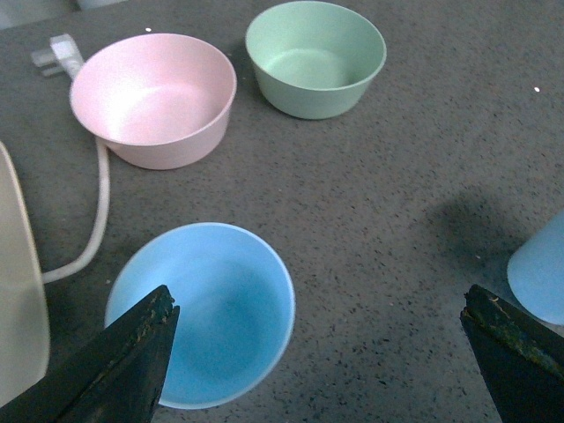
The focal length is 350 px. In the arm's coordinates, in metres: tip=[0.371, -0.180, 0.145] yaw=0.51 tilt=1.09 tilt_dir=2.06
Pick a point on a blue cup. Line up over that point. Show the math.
Blue cup: at (212, 347)
Going straight down, the gripper lands at: (294, 336)
Offset right in the picture: about -0.044 m
Offset up in the picture: about 0.010 m (measured in the arm's xy plane; from this camera angle, the point appears below the landing spot)
Picture right, in the arm's axes = (cos(yaw), sin(yaw)) = (cos(0.51), sin(0.51)) = (0.873, 0.488)
Picture up, in the arm's axes = (-sin(yaw), cos(yaw)) = (-0.488, 0.873)
Move = offset right * picture right + offset up * picture up = -0.044 * (0.873, 0.488) + 0.010 * (-0.488, 0.873) = (-0.043, -0.013) m
Target = tip + move = (0.371, -0.180) + (-0.043, -0.013) = (0.328, -0.193) m
Distance to move = sqrt((-0.043)^2 + (-0.013)^2) = 0.045 m
Already lined up (within 0.02 m)? 0.045 >= 0.02, so no
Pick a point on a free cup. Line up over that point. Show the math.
Free cup: at (318, 53)
Going straight down, the gripper lands at: (294, 336)
Offset right in the picture: about 0.032 m
Offset up in the picture: about 0.294 m
Picture right, in the arm's axes = (cos(yaw), sin(yaw)) = (cos(0.51), sin(0.51)) = (0.873, 0.488)
Picture up, in the arm's axes = (-sin(yaw), cos(yaw)) = (-0.488, 0.873)
Move = offset right * picture right + offset up * picture up = 0.032 * (0.873, 0.488) + 0.294 * (-0.488, 0.873) = (-0.116, 0.272) m
Target = tip + move = (0.371, -0.180) + (-0.116, 0.272) = (0.255, 0.092) m
Distance to move = sqrt((-0.116)^2 + 0.272^2) = 0.296 m
Already lined up (within 0.02 m)? 0.296 >= 0.02, so no
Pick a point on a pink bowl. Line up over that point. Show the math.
Pink bowl: at (153, 94)
Going straight down, the gripper lands at: (294, 336)
Offset right in the picture: about -0.118 m
Offset up in the picture: about 0.219 m
Picture right, in the arm's axes = (cos(yaw), sin(yaw)) = (cos(0.51), sin(0.51)) = (0.873, 0.488)
Picture up, in the arm's axes = (-sin(yaw), cos(yaw)) = (-0.488, 0.873)
Move = offset right * picture right + offset up * picture up = -0.118 * (0.873, 0.488) + 0.219 * (-0.488, 0.873) = (-0.210, 0.134) m
Target = tip + move = (0.371, -0.180) + (-0.210, 0.134) = (0.161, -0.046) m
Distance to move = sqrt((-0.210)^2 + 0.134^2) = 0.249 m
Already lined up (within 0.02 m)? 0.249 >= 0.02, so no
